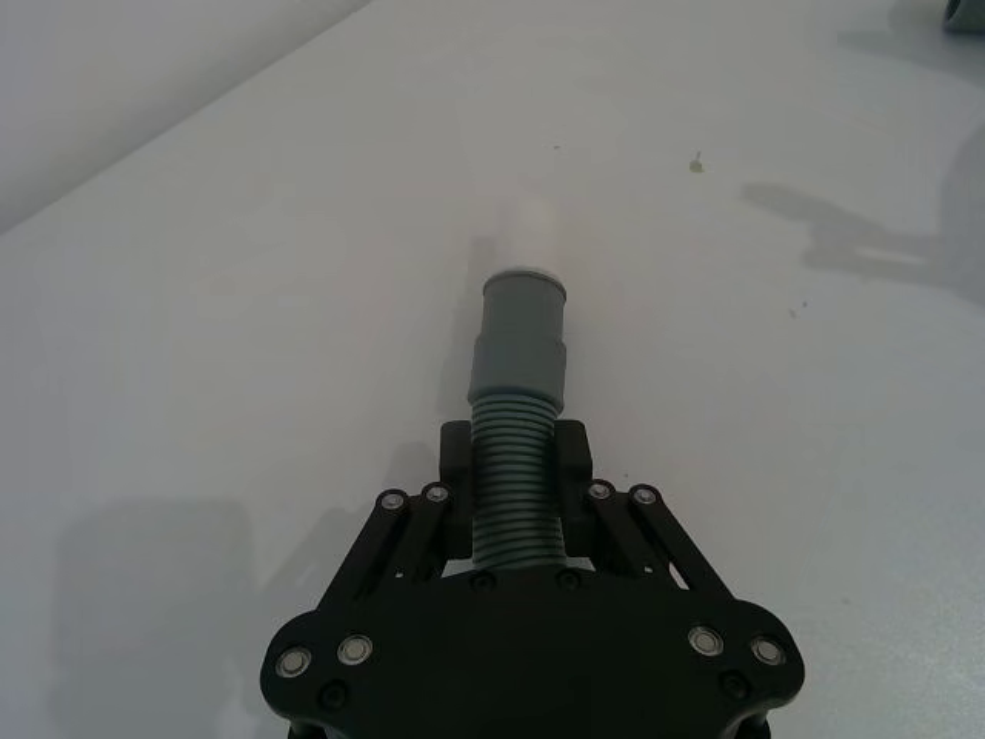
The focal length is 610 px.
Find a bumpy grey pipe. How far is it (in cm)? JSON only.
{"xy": [517, 365], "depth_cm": 16.2}
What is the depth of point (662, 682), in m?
0.088
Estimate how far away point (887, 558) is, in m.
0.155
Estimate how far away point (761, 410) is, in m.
0.174
